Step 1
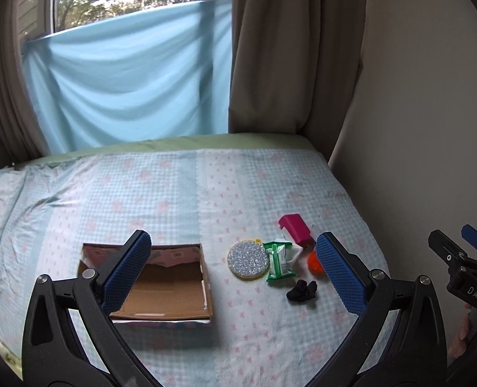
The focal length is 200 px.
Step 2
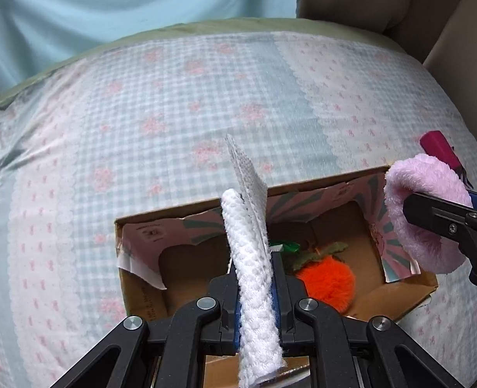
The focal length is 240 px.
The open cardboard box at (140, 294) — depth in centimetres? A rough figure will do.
About 21 cm from the camera.

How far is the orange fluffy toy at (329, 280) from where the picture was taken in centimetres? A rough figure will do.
Somewhere near 24 cm.

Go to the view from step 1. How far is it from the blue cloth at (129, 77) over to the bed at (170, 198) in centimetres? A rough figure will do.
69 cm

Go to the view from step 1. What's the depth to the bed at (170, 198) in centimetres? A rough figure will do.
62 cm.

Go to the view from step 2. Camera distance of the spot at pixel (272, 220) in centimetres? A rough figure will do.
30 cm.

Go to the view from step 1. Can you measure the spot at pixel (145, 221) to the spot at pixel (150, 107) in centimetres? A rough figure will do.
Roughly 67 cm in a straight line.

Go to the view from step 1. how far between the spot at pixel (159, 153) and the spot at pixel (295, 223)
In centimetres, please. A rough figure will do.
I get 58 cm.

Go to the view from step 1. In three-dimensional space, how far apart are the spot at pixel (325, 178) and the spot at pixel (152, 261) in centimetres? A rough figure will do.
About 66 cm.

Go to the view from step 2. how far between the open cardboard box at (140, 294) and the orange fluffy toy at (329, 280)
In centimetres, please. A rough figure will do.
It comes to 20 cm.

